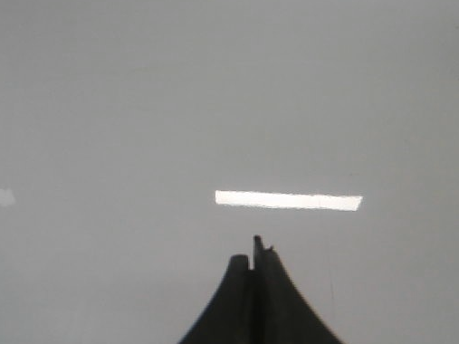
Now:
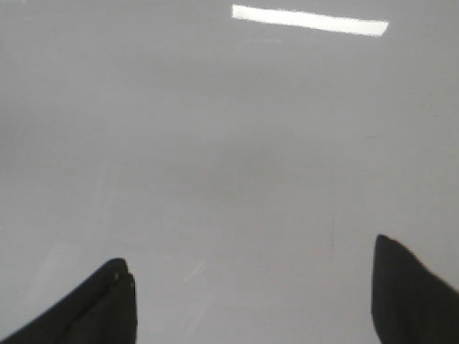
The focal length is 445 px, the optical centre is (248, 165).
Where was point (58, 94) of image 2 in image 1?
[41, 156]
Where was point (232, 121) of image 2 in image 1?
[213, 169]
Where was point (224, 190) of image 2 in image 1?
[208, 242]
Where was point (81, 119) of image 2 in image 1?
[61, 179]
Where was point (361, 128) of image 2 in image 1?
[341, 166]
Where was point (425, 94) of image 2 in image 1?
[396, 130]
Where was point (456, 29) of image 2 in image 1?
[410, 72]
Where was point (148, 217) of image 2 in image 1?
[125, 282]
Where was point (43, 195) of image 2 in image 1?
[12, 264]
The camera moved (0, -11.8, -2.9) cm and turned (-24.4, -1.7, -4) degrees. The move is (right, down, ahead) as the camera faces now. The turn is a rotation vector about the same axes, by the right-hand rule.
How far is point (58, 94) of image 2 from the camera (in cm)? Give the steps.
In image 1: (41, 156)
Lens distortion: small
With the camera's turn undone = (41, 156) rotated by (24.4, 1.7, 4) degrees = (43, -62)
Parallax in y = -62 - 94 = -156 px
Pixels from centre = -62 - 165 = -227 px
Depth = (focal length * move down - pixels from centre * move ahead) / parallax = (445 * (-11.8) - (-227) * (-2.9)) / (-156) = (-5251 - 658.3) / (-156) = -5909.3 / (-156) = 37.9 cm
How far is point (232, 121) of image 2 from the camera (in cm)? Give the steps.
In image 1: (213, 169)
Lens distortion: small
With the camera's turn undone = (213, 169) rotated by (24.4, 1.7, 4) degrees = (231, -34)
Parallax in y = -34 - 121 = -155 px
Pixels from centre = -34 - 165 = -199 px
Depth = (focal length * move down - pixels from centre * move ahead) / parallax = (445 * (-11.8) - (-199) * (-2.9)) / (-155) = (-5251 - 577.1) / (-155) = -5828.1 / (-155) = 37.6 cm
